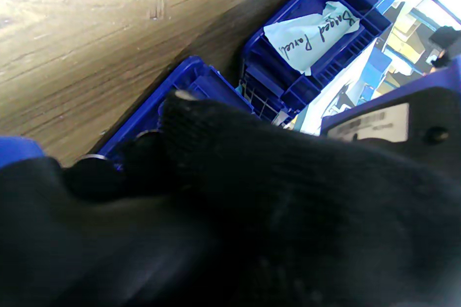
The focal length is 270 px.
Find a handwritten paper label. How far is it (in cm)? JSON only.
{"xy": [310, 35], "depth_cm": 41.1}
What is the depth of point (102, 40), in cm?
20.3
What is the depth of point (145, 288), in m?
0.06
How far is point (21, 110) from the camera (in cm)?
19.8
